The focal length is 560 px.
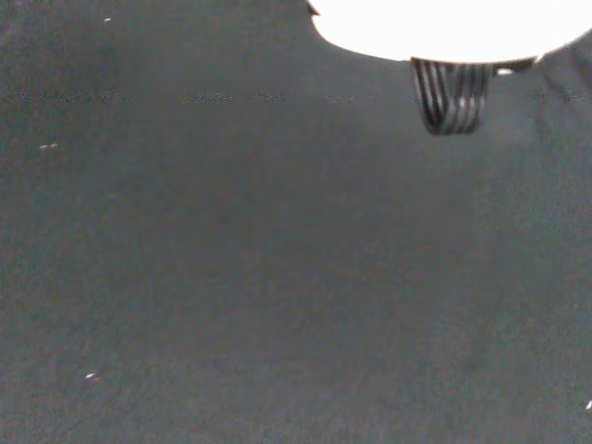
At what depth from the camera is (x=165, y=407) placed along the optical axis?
22.9cm

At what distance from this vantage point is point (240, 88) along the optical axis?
0.810ft

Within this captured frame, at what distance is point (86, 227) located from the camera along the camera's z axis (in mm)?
235

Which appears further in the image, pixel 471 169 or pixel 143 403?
pixel 471 169

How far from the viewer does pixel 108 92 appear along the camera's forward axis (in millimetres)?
241

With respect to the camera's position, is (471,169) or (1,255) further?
(471,169)

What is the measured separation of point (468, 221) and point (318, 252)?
2.67 inches

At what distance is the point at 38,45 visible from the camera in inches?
9.47

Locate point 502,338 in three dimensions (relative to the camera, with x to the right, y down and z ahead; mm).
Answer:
(88, 50, 245)

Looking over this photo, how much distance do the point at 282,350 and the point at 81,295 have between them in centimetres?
8.5

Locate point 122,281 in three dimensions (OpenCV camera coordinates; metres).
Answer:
(-0.072, 0.024, 0.234)

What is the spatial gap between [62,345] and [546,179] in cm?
21.8

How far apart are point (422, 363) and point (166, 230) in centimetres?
12.2

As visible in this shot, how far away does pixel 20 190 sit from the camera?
234 mm

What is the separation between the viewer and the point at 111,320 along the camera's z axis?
0.231m

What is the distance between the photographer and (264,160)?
245 millimetres

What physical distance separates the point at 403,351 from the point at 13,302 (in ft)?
0.528

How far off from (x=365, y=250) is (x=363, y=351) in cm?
4.3

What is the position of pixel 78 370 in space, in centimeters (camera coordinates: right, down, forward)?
(-8.8, 5.9, 22.8)

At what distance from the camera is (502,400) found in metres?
0.242
